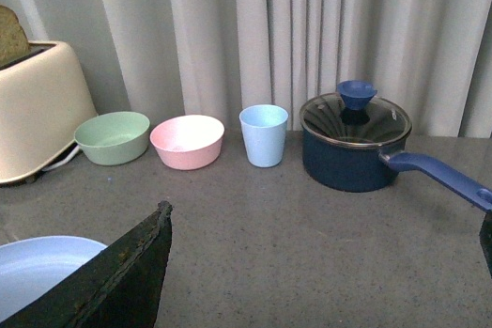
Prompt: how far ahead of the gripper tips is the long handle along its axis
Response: Around 256 mm

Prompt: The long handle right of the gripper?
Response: Yep

